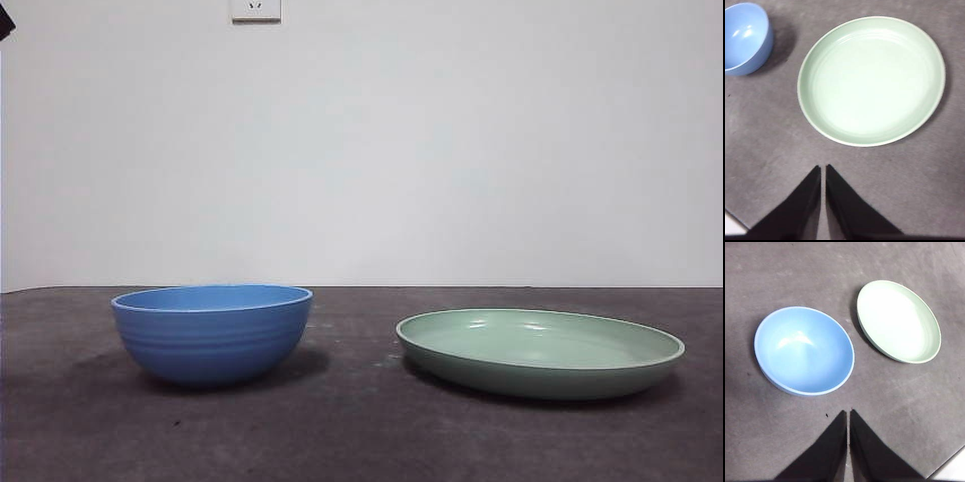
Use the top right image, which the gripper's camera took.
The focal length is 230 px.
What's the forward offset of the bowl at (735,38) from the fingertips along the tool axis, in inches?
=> The bowl at (735,38) is 14.2in ahead.
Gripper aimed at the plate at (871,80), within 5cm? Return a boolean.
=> False
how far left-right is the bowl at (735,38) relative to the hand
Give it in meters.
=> Close to 0.166m left.
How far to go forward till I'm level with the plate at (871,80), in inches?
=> Something like 9.2in.
